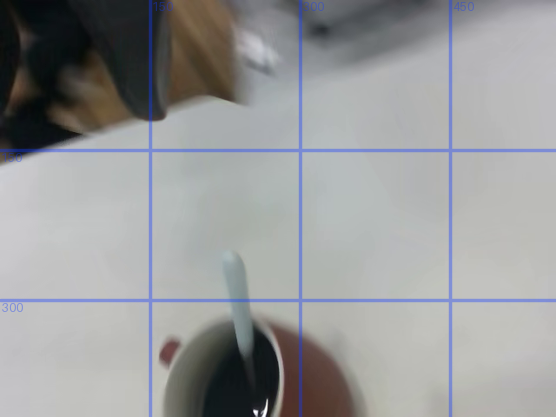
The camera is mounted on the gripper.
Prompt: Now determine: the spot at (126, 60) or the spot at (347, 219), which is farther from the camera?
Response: the spot at (347, 219)

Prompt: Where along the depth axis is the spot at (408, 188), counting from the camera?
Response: 39.5 cm

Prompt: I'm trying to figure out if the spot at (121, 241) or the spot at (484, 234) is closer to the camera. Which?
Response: the spot at (484, 234)

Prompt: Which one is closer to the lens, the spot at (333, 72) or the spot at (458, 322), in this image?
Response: the spot at (458, 322)

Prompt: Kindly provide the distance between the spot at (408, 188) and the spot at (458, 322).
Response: 10.7 cm

